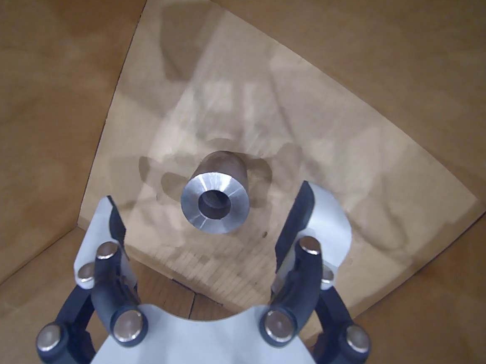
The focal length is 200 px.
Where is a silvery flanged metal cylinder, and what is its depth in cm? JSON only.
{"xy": [214, 199], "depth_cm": 12.6}
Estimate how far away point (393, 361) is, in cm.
12.8
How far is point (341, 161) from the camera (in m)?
0.145
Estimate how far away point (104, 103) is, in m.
0.151
